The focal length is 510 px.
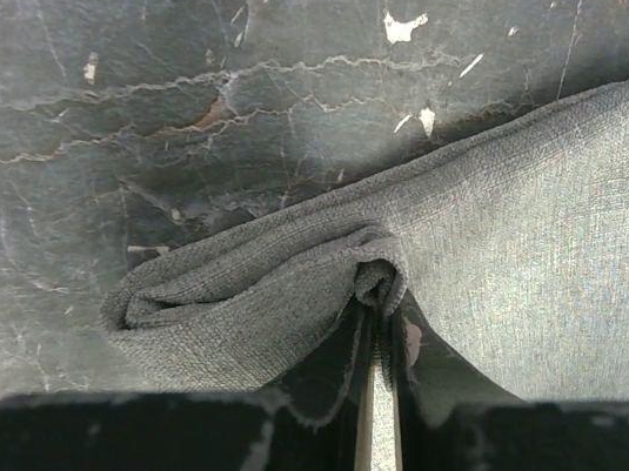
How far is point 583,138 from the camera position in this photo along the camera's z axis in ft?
0.413

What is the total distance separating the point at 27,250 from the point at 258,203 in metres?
0.049

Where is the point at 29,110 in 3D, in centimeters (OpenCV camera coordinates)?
(-5.1, -2.3, 10.1)

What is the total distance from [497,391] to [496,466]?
4.8cm

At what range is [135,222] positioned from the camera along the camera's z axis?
0.393 ft

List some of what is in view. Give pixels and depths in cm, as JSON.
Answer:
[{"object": "cloth", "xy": [381, 284], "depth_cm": 13.0}]

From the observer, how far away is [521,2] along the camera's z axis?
117 mm

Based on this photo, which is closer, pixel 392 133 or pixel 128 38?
pixel 128 38

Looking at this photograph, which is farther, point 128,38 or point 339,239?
point 339,239

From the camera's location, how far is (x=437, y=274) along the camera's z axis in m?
0.147

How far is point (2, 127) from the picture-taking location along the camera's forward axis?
10.1cm

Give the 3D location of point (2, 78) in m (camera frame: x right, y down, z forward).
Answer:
(-0.054, -0.028, 0.097)

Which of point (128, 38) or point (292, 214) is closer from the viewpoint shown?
point (128, 38)

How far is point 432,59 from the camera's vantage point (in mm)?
119

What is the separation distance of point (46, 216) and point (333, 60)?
6.8 centimetres

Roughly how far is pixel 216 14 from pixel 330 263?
0.058 m

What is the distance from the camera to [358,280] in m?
0.127

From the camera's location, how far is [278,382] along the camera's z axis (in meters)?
0.086
